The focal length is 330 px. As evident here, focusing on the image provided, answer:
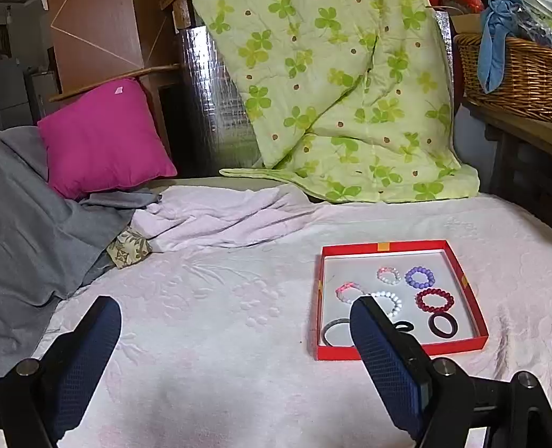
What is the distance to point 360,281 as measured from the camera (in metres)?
0.584

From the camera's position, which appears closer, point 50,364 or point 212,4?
point 50,364

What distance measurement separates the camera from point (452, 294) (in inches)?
20.19

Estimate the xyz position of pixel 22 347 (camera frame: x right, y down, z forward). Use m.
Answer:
(-0.494, 0.257, 0.474)

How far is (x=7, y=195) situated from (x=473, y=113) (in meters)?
1.553

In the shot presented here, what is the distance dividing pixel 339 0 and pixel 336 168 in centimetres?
58.6

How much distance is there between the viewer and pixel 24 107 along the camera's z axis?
10.212ft

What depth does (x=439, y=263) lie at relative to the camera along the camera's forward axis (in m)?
0.592

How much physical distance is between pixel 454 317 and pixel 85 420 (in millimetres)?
589

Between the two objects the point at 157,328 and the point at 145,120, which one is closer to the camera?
the point at 157,328

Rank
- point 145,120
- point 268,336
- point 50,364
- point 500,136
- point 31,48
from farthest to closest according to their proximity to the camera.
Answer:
point 31,48 > point 500,136 > point 145,120 > point 268,336 > point 50,364

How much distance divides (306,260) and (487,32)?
2.534ft

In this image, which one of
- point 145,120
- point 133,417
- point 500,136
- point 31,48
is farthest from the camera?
point 31,48

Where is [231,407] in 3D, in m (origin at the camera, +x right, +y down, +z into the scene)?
(-0.052, 0.245, 0.384)

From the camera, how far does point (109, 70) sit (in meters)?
0.921

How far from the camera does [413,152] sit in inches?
39.24

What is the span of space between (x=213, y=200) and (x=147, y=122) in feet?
1.126

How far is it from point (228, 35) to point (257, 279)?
33.47 inches

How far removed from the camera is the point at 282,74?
3.396 feet

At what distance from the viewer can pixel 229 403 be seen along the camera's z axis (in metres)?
0.389

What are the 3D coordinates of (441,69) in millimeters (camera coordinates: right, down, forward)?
(603, -529, 962)

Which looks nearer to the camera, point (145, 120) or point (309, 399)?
point (309, 399)

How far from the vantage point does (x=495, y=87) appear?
0.676 m
